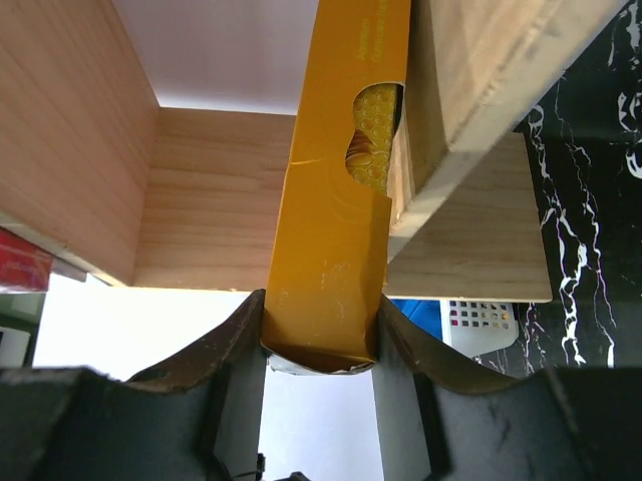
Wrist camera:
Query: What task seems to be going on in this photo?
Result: The gripper seems to be putting a box into a wooden shelf or taking it out.
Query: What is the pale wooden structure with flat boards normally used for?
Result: Holding or storing items
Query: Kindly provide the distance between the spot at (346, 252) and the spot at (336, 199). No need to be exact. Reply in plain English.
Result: Best guess: 2 cm.
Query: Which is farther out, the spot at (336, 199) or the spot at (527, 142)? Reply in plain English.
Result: The spot at (527, 142) sits farther back.
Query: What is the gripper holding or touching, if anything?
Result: An orange-yellow box with a cut-out window
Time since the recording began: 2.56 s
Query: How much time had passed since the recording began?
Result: 2.56 seconds had passed since the recording began.
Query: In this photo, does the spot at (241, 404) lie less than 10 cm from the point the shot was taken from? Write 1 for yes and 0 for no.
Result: 1
